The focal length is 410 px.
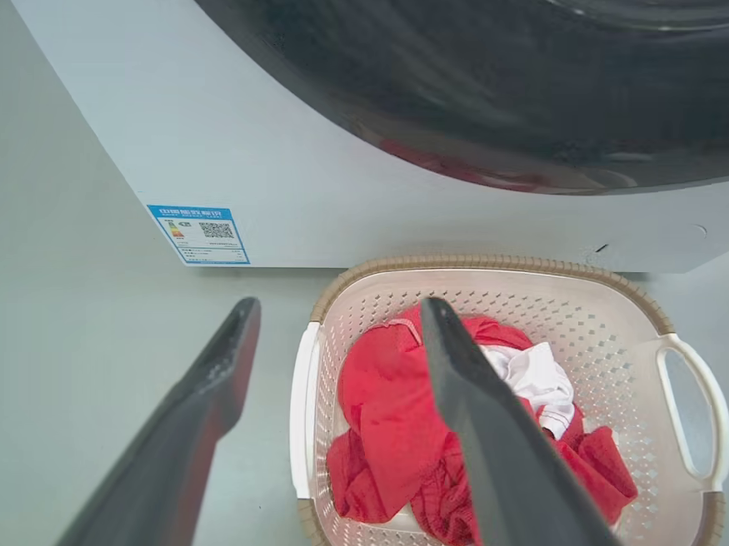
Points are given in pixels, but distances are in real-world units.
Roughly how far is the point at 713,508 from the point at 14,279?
27.08 inches

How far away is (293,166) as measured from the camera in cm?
31.1

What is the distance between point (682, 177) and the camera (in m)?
0.273

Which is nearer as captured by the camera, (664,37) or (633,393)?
(664,37)

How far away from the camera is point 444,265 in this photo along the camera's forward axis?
1.123 feet

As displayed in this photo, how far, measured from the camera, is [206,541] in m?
0.350

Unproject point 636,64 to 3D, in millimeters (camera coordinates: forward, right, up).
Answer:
(227, 145, 112)

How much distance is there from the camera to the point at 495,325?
410 mm

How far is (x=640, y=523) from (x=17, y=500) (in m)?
0.547

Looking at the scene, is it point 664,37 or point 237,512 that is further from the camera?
point 237,512

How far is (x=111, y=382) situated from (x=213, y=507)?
0.171 metres

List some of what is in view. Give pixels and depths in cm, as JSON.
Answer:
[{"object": "blue label", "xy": [199, 233], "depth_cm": 39.5}]

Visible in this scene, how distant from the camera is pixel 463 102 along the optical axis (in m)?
0.236

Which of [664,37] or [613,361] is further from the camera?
[613,361]

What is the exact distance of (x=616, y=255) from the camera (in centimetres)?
44.9

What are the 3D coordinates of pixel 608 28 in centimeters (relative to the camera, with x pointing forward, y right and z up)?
(21.8, 12.5, 12.5)

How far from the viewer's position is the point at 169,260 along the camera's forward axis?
484 mm

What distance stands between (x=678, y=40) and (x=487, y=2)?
106 millimetres
